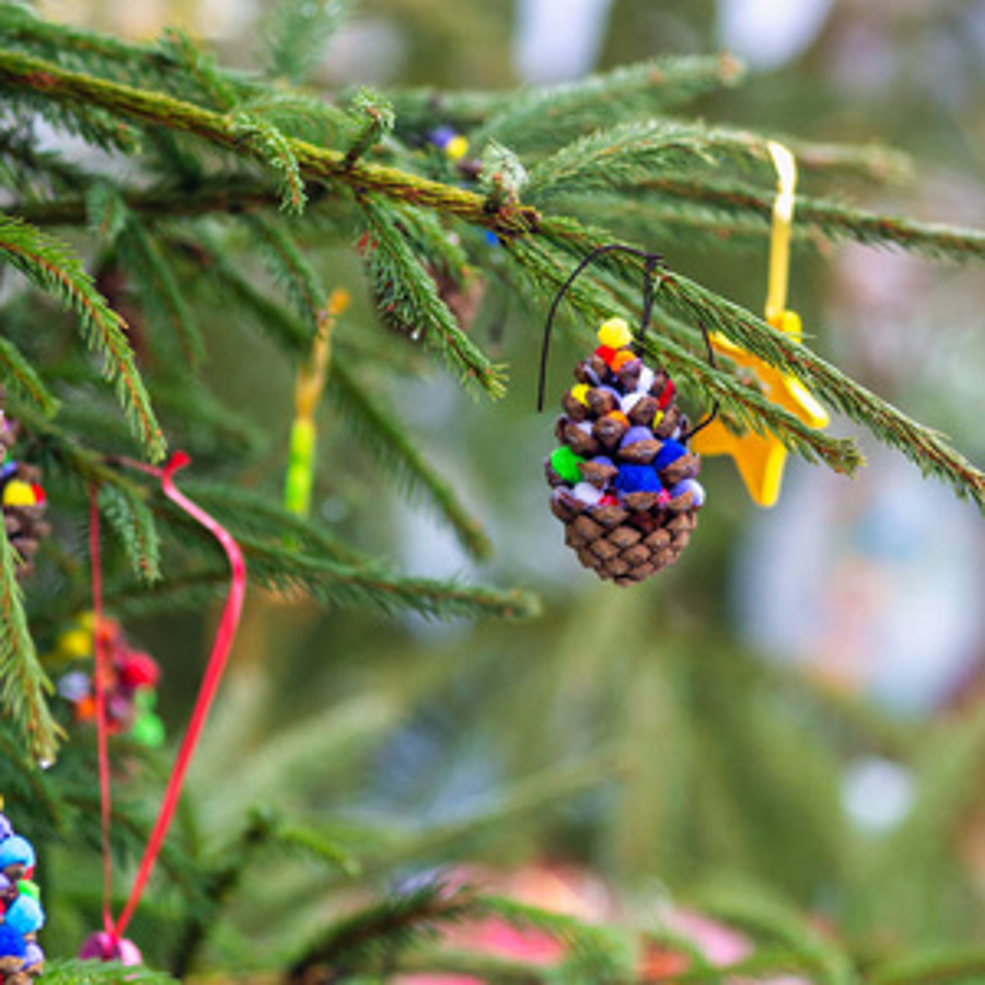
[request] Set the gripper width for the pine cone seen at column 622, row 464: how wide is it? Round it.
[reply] 3 cm
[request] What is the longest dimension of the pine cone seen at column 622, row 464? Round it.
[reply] 6 cm
